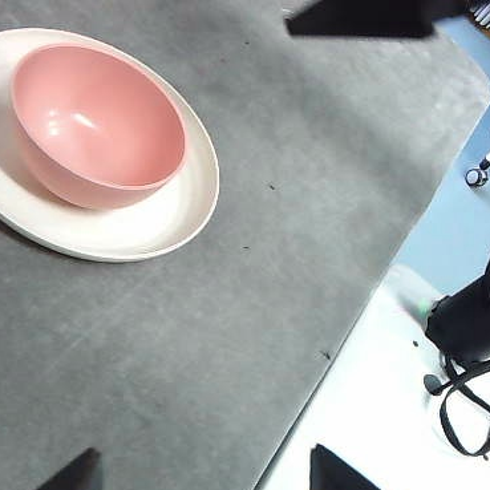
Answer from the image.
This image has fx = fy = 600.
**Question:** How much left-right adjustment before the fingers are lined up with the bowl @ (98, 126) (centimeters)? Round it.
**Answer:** left: 8

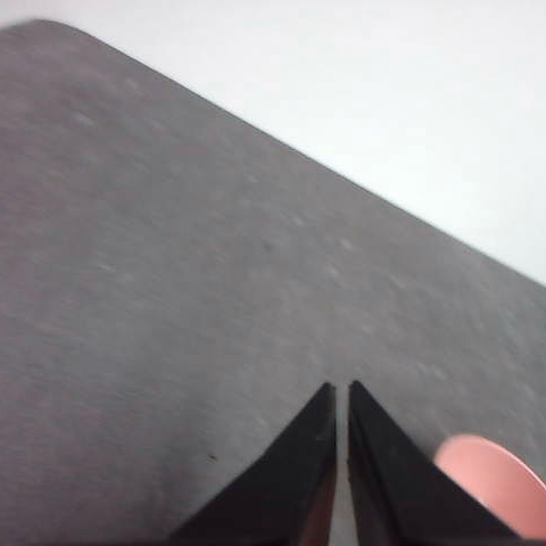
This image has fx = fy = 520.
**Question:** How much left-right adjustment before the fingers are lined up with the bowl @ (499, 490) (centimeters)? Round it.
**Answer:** right: 11

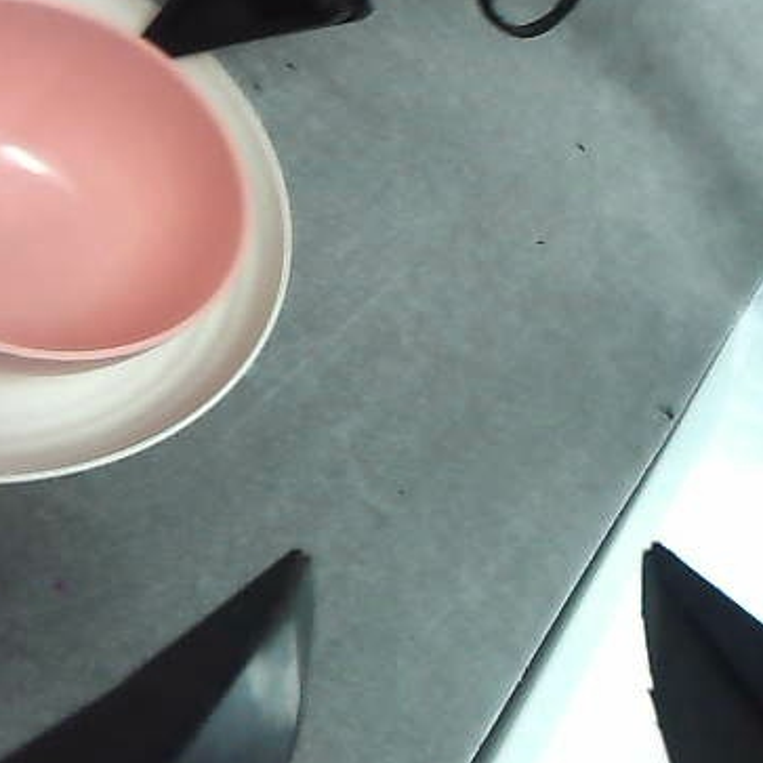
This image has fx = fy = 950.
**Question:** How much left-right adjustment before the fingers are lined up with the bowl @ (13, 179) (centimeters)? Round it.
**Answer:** left: 17

